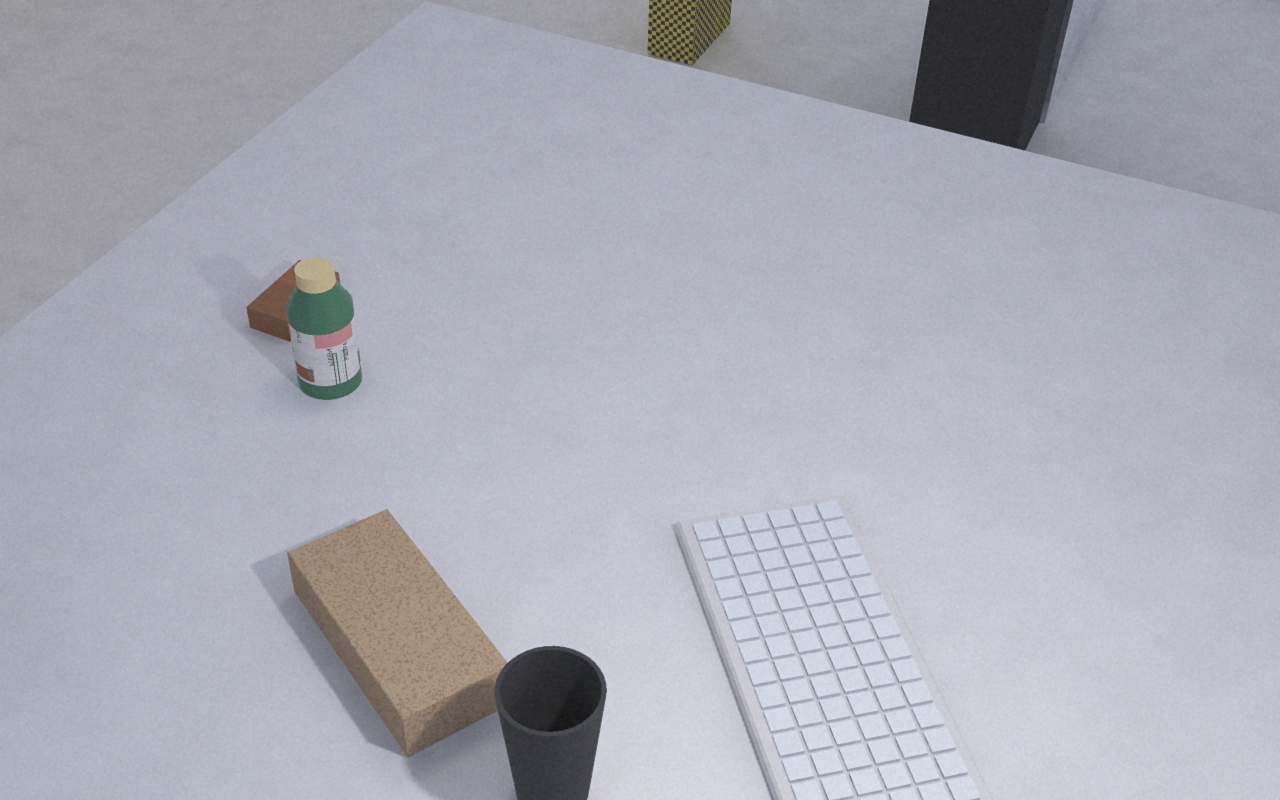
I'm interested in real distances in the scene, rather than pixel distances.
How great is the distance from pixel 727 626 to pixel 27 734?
46.0cm

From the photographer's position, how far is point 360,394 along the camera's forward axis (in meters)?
1.21

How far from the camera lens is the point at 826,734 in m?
0.95

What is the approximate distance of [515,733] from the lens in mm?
856

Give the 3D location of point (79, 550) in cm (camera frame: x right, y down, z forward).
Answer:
(-40.3, 10.8, 107.7)

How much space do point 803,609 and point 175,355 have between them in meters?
0.57

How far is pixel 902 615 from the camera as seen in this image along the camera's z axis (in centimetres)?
103.5

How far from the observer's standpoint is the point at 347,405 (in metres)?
1.20

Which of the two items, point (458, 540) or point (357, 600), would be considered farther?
point (458, 540)

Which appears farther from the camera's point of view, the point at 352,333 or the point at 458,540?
the point at 352,333

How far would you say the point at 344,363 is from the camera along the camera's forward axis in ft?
3.90

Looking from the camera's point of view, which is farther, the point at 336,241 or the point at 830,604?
the point at 336,241

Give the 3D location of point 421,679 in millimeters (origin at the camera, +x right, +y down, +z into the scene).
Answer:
(-138, 177, 947)

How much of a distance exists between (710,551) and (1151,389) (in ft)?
1.41

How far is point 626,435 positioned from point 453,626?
26.2 cm

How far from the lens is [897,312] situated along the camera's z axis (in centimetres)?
131.3

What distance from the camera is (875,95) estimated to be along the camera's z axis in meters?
2.88

